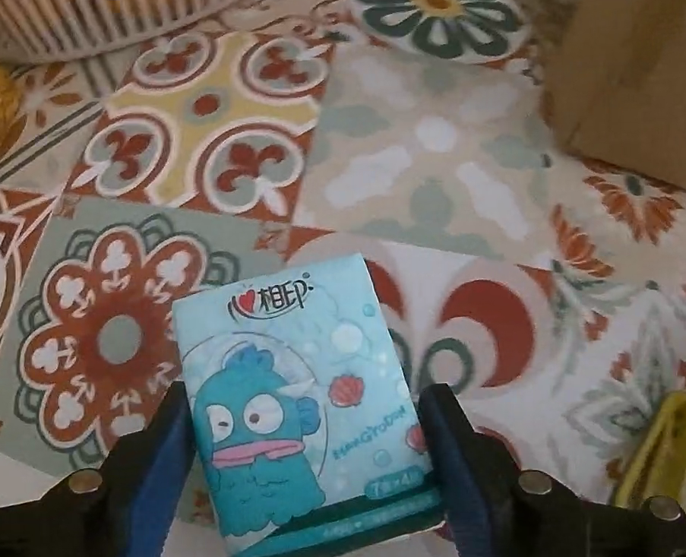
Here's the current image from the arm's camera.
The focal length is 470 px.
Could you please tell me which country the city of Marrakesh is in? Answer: Marrakesh is in Morocco.
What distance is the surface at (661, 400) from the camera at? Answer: 5 inches
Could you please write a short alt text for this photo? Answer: A gripper's dark jaws are positioned on either side of a light blue packet with a cartoon character, above a colourful tile-patterned surface.
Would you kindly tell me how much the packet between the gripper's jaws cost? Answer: I'm sorry, but I can't tell what it cost from the photo.
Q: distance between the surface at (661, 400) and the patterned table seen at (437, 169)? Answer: 5 inches
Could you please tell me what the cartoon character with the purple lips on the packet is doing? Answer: The character's lips are actually pink rather than purple, and it is simply shown facing forward with its big eyes open.
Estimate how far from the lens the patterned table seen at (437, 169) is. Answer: 7 inches
